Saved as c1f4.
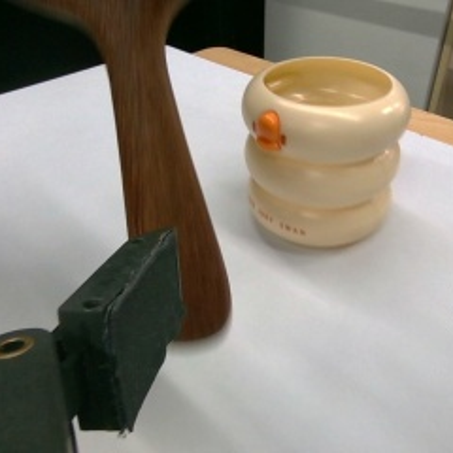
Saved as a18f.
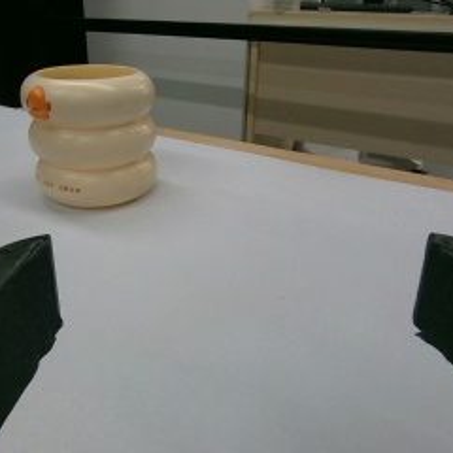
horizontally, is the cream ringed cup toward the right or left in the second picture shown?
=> Left
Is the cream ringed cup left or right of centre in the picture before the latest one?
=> Right
